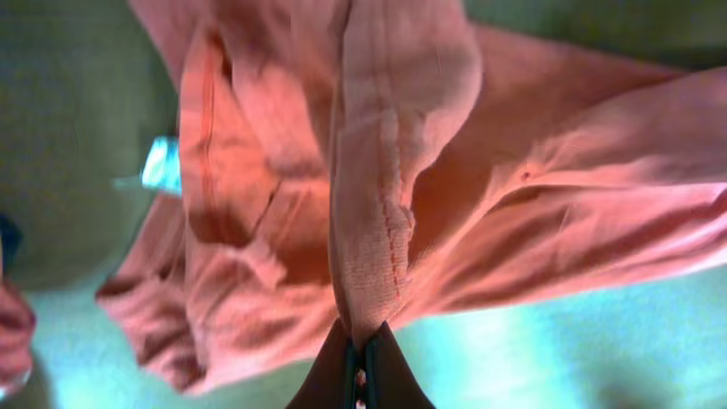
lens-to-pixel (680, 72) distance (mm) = 301
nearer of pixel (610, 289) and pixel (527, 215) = pixel (527, 215)
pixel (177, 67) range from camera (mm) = 209
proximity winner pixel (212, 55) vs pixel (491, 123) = pixel (212, 55)
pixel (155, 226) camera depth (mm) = 241
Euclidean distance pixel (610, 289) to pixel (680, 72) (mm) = 198
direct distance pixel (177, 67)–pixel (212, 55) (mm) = 24
